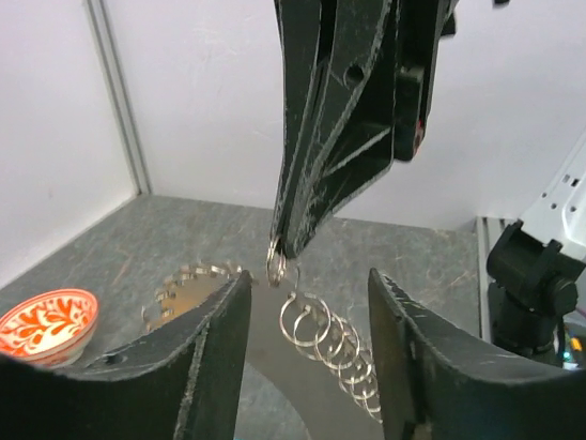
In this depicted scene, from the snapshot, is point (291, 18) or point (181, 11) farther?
point (181, 11)

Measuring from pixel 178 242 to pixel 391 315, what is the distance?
0.686m

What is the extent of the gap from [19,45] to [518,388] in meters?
0.843

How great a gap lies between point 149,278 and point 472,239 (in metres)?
0.539

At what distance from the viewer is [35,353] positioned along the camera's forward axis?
47.8 cm

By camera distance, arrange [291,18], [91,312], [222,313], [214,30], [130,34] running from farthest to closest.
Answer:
[130,34]
[214,30]
[91,312]
[291,18]
[222,313]

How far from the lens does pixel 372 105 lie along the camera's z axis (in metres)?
0.199

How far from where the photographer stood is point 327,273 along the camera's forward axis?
2.130ft

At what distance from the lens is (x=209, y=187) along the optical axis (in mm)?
932

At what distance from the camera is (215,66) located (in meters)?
0.793

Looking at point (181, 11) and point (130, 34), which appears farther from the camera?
point (130, 34)

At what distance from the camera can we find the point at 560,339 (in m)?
0.481

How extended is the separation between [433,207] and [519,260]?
0.360 metres

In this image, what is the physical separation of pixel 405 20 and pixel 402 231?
1.946 ft

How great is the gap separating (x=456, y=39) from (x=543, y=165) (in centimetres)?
25.8

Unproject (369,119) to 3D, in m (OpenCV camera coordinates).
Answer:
(0.038, -0.049, 0.205)

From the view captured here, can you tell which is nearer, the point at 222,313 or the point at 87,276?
the point at 222,313

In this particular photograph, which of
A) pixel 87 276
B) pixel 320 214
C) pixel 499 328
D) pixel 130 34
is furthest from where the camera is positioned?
pixel 130 34

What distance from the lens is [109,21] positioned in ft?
2.688

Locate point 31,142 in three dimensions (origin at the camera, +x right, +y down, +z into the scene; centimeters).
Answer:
(-44.0, -13.0, 72.5)

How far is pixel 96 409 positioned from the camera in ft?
0.159

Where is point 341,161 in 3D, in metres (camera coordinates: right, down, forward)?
(0.023, -0.027, 0.193)

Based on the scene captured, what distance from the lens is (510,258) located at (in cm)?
43.7
